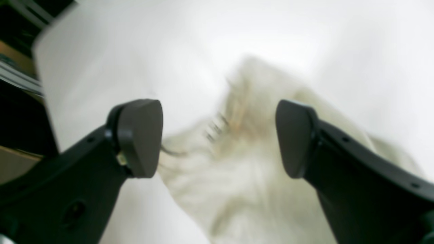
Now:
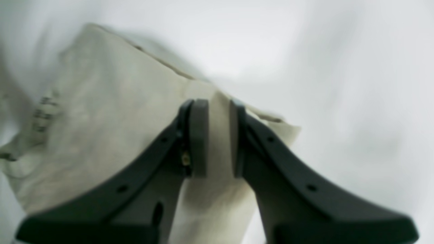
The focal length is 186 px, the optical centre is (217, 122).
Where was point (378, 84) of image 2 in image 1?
out of view
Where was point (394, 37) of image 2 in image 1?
out of view
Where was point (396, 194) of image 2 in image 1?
out of view
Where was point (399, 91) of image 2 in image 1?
out of view
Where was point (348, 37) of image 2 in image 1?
out of view
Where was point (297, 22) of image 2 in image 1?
out of view
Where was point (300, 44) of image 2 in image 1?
out of view
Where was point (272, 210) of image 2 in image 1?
on the gripper
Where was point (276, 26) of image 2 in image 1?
out of view
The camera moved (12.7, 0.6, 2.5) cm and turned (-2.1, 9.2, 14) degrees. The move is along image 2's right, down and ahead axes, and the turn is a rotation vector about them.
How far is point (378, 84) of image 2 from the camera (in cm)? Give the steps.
In image 1: out of view, so can't triangulate
Depth by eye ≈ 15.0 cm
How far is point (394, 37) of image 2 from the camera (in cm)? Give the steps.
In image 1: out of view, so can't triangulate
Depth by eye ≈ 14.9 cm
